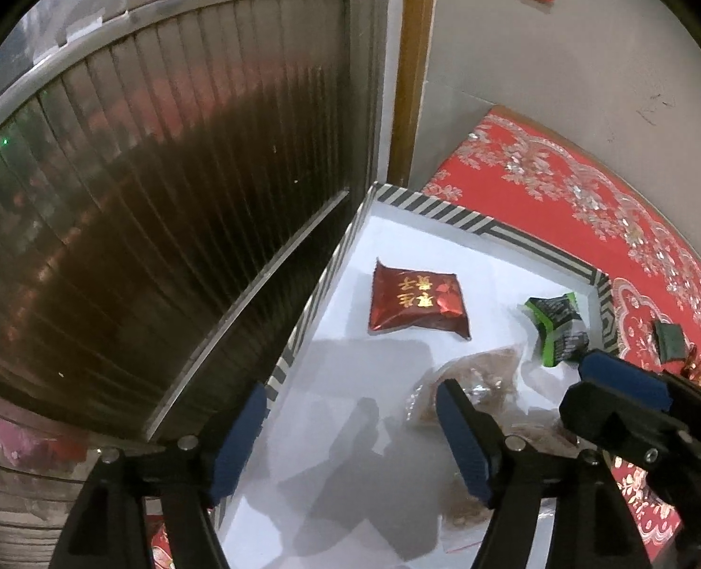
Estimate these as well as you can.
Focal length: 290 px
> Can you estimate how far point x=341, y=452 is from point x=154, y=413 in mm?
355
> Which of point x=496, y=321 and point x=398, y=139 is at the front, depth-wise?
point x=496, y=321
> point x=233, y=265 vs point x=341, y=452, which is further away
point x=233, y=265
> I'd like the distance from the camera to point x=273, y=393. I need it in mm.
141
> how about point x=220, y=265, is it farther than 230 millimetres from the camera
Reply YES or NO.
YES
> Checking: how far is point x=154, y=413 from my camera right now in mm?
330
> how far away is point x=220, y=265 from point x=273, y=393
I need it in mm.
273
